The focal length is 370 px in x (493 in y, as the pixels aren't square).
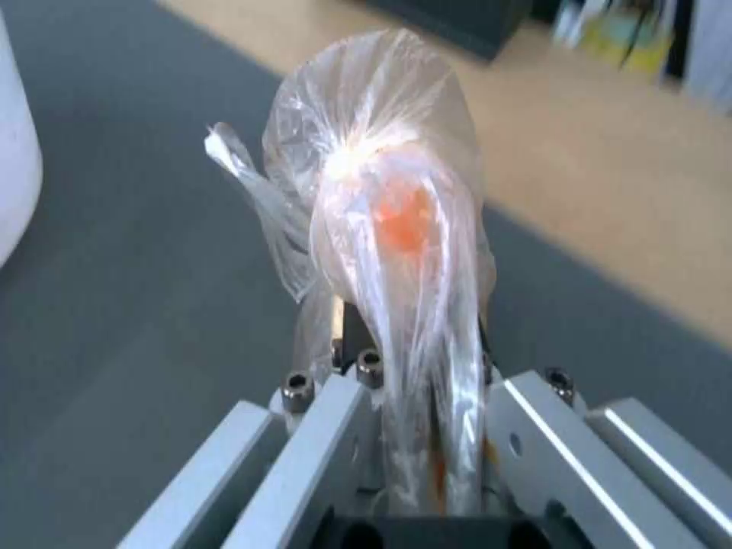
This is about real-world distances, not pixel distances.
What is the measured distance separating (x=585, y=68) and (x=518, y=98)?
10.2cm

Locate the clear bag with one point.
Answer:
[390, 207]

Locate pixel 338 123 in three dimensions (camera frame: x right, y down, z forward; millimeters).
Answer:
(-10, -40, 133)

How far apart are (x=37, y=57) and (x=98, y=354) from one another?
20.5 centimetres

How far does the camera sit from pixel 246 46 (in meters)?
0.30

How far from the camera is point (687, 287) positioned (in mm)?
209

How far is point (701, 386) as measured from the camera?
0.574ft

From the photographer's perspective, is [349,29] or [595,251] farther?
[349,29]

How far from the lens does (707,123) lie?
315mm

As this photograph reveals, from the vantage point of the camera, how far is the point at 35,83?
242 mm

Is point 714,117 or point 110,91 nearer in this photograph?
point 110,91

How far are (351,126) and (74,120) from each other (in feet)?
0.66

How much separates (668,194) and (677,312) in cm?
9.0

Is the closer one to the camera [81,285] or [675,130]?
[81,285]

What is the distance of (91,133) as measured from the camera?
0.730 ft

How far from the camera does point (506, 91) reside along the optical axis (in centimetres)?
30.5

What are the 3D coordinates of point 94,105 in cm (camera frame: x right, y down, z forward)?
(-17.2, -8.1, 23.7)

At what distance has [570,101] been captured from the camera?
309 mm
